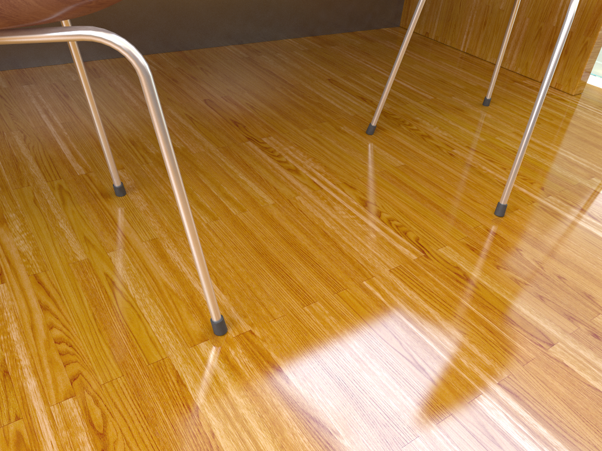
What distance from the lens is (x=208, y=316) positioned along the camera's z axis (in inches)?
26.7

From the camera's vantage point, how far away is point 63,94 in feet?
3.93

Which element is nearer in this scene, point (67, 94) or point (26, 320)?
point (26, 320)

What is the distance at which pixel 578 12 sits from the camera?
56.0 inches

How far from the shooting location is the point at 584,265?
33.0 inches

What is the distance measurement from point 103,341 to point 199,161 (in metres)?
0.46

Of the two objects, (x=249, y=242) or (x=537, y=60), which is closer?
(x=249, y=242)

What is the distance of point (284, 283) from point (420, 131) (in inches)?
24.7

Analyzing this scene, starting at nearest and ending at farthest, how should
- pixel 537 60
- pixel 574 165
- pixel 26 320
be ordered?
pixel 26 320, pixel 574 165, pixel 537 60

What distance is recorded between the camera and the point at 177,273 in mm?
740

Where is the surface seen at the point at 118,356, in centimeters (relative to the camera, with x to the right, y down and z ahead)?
(-21, 15, 61)

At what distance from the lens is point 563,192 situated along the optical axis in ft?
3.38

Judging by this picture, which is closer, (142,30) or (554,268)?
(554,268)

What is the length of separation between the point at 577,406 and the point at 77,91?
3.84ft

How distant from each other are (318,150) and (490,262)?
43 cm

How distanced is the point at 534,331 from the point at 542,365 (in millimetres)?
59

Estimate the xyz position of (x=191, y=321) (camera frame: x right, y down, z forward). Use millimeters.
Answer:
(-141, 123, 668)

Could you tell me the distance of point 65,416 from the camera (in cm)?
55

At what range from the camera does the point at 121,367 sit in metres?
0.60

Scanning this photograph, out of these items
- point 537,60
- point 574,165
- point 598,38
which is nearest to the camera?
point 574,165

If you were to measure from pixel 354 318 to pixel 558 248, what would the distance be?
0.41 metres

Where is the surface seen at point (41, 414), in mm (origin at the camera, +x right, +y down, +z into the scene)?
(-271, 198, 545)

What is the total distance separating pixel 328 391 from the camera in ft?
1.97
